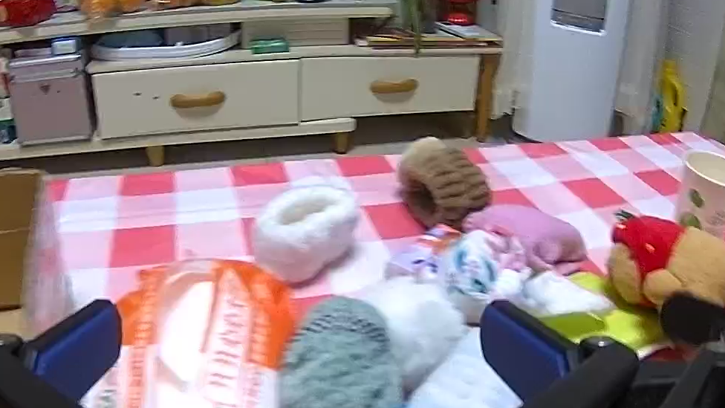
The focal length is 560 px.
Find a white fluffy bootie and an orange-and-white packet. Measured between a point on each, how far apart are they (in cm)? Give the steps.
White fluffy bootie: pixel (304, 227), depth ~ 36.8 cm
Orange-and-white packet: pixel (203, 354), depth ~ 22.7 cm
Gap in the image plane ~ 6.0 cm
Depth gap = 36.8 - 22.7 = 14.1 cm
Distance = sqrt(gap in the image plane**2 + depth gap**2) = sqrt(6.0**2 + 14.1**2) = 15.3 cm
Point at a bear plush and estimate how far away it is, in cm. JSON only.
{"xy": [671, 257], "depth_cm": 29.3}
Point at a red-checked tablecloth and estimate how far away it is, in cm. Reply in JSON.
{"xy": [567, 168], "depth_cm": 55.0}
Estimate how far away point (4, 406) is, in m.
0.075
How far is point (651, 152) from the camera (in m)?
0.594
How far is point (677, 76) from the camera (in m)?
1.712
